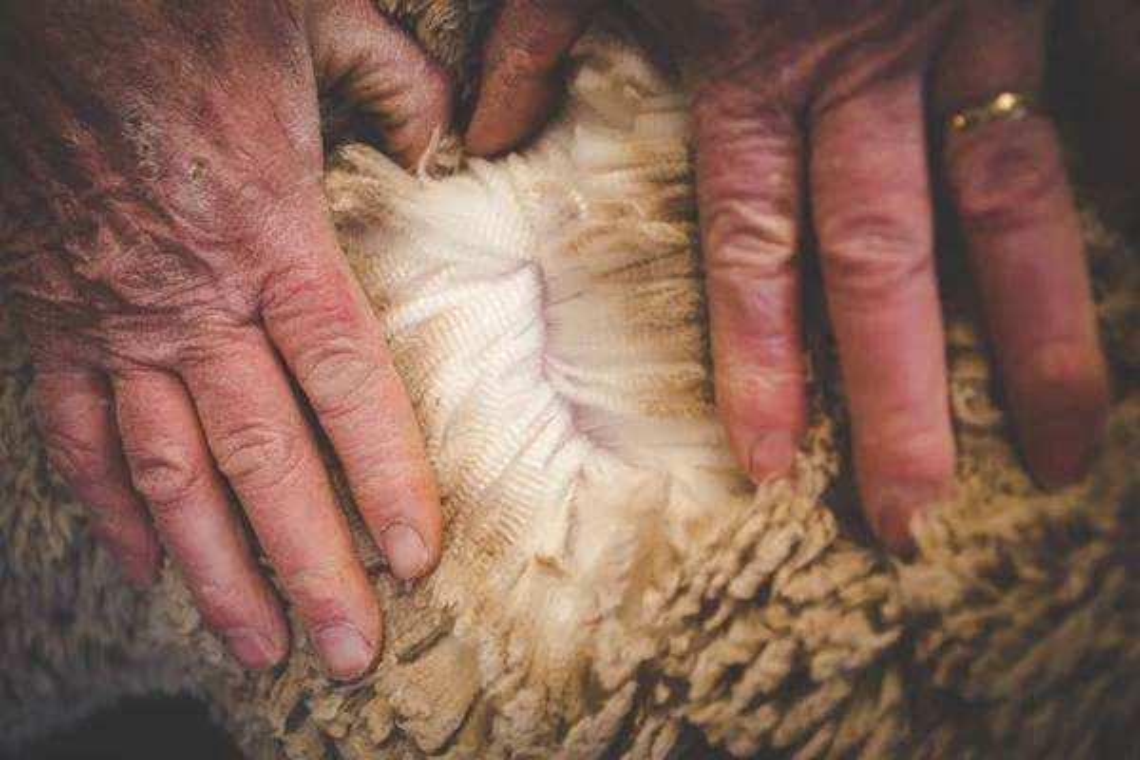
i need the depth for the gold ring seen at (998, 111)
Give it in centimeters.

The gold ring seen at (998, 111) is at a depth of 20.6 centimeters.

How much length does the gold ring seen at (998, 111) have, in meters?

The longest measurement of the gold ring seen at (998, 111) is around 0.020 meters.

